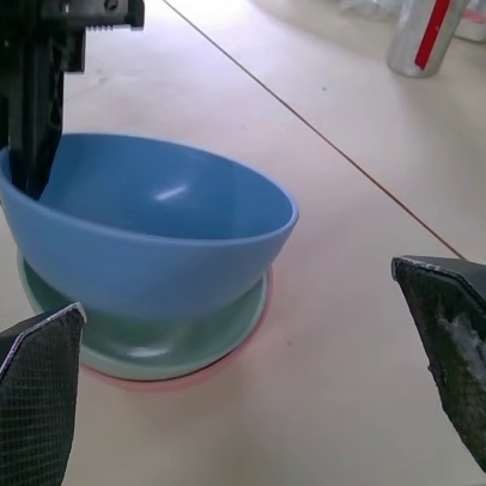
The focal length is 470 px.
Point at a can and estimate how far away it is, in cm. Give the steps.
Pixel: (426, 25)
Edges: (401, 13), (453, 36)
Apparent span = sqrt((453 - 401)^2 + (36 - 13)^2) = 57 px
True span ≈ 5.1 cm
Distance from the camera = focal length * true span / apparent span = 470 * 5.1 / 57 = 42.1 cm
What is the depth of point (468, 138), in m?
0.418
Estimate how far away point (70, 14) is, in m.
0.185
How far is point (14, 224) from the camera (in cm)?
18.3
